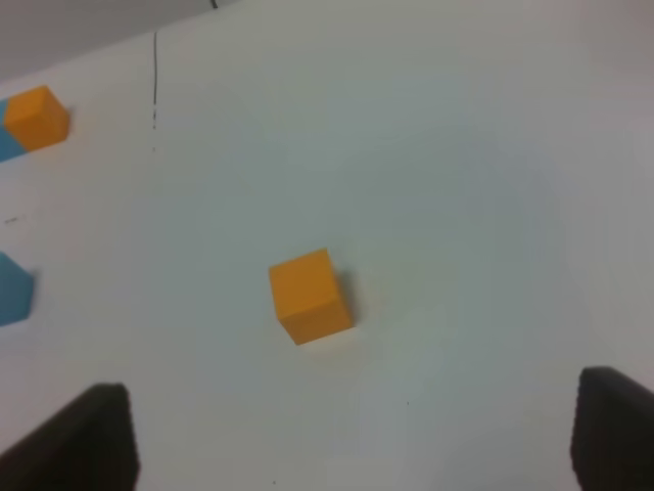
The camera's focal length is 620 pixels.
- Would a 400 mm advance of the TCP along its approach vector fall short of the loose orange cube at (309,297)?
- nope
